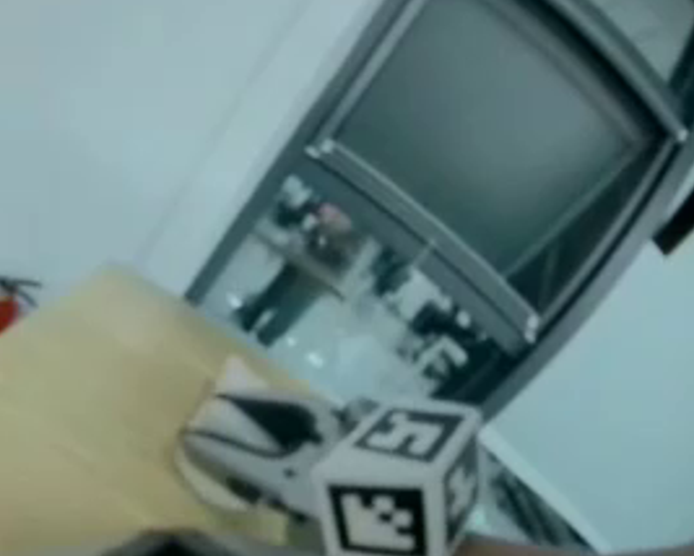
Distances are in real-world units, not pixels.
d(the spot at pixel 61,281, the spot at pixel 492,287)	45.3 in
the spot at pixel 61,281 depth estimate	30.3 in
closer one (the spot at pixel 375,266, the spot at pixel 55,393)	the spot at pixel 55,393
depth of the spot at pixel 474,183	46.6 in
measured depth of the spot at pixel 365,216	43.7 in
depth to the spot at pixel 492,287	46.2 in
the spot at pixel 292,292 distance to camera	48.2 in
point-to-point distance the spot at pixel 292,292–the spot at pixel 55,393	38.5 in
